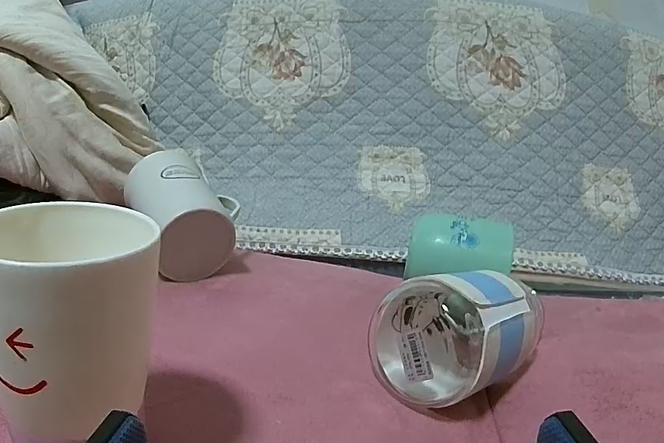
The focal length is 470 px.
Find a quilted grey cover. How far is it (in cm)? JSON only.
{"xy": [459, 122], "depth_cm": 55.6}
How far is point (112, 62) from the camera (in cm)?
60.1
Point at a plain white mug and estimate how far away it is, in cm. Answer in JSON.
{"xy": [181, 217], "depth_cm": 34.5}
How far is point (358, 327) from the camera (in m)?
0.347
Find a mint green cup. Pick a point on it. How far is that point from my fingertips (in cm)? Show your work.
Where the fingertips would meet: pixel (347, 407), depth: about 12.9 cm
Mint green cup: pixel (459, 240), depth: about 38.3 cm
Ahead = object depth - fingertip depth = 38.3 - 12.9 = 25.4 cm
Right of the fingertips: about 9.6 cm
Down from the fingertips: about -6.8 cm
Straight-line distance = sqrt(ahead^2 + right^2 + down^2) = sqrt(25.4^2 + 9.6^2 + (-6.8)^2) = 28.0 cm
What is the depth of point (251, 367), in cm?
27.4
